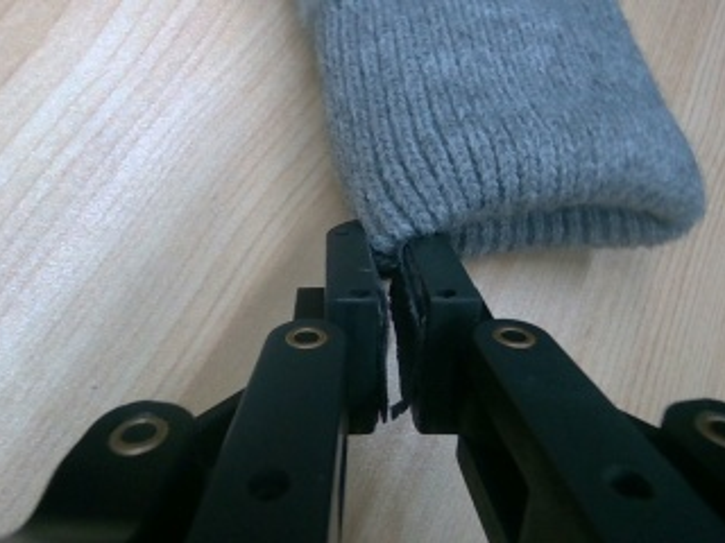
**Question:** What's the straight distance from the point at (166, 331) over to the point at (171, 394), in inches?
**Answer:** 0.5 in

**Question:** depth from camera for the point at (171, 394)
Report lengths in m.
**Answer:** 0.101 m

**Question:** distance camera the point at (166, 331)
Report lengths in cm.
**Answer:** 10.4 cm

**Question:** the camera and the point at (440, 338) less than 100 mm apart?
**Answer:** Yep

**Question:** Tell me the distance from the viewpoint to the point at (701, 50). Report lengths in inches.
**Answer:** 6.6 in

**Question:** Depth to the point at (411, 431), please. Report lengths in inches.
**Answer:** 4.4 in

